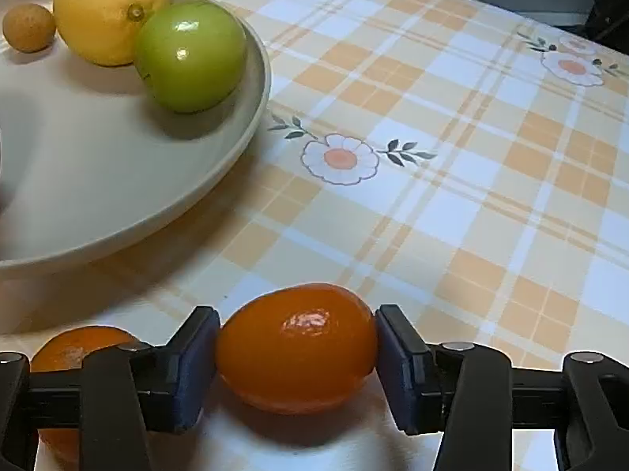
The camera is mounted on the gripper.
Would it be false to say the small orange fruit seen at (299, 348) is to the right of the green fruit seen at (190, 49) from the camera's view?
no

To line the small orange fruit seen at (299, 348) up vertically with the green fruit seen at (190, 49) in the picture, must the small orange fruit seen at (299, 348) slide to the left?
yes

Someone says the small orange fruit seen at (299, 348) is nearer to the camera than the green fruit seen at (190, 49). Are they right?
yes

